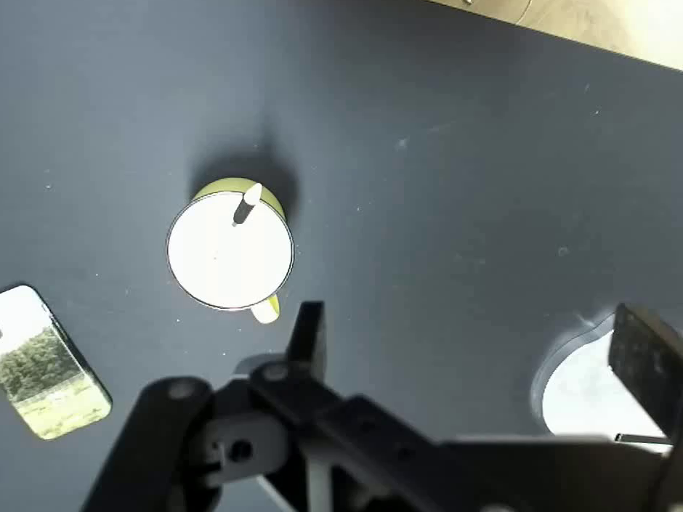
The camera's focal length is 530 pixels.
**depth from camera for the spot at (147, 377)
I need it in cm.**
Close to 53.3 centimeters.

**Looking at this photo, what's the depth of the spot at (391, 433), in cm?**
The camera is 8.8 centimeters from the spot at (391, 433).

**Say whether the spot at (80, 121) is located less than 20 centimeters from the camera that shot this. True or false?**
False.

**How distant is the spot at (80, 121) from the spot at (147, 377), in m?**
Just about 0.245 meters.

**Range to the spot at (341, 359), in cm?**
55.6 centimeters or so.

